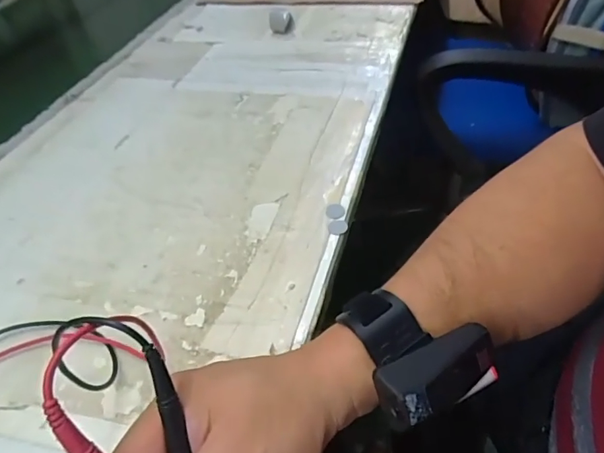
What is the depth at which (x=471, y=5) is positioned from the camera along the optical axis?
1210 mm

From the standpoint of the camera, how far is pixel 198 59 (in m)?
0.71

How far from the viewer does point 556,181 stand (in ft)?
0.92

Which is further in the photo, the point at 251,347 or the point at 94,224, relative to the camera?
the point at 94,224

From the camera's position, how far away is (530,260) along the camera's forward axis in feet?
0.89

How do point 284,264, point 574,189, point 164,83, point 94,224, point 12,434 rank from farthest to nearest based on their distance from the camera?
1. point 164,83
2. point 94,224
3. point 284,264
4. point 12,434
5. point 574,189

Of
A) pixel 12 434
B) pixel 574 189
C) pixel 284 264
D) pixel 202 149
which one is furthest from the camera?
pixel 202 149

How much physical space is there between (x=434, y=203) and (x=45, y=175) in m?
0.97

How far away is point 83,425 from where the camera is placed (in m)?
0.32

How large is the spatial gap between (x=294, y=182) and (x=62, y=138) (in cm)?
31.1

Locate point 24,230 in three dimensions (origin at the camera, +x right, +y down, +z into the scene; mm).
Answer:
(-269, 4, 480)

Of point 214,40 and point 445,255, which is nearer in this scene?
point 445,255

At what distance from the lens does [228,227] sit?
1.465 ft

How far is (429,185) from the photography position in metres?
1.17

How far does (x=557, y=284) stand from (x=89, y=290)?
0.36 meters

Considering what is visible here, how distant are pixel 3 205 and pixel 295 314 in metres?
0.34

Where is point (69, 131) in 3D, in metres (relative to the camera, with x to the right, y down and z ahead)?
(-0.287, -0.118, 0.604)

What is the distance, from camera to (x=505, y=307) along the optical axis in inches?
10.85

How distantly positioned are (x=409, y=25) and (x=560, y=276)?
56.2 cm

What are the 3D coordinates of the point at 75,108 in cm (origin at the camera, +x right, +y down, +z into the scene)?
(-30.1, -15.7, 65.0)

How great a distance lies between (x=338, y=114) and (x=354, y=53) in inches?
6.54

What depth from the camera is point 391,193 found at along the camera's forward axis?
1184 millimetres
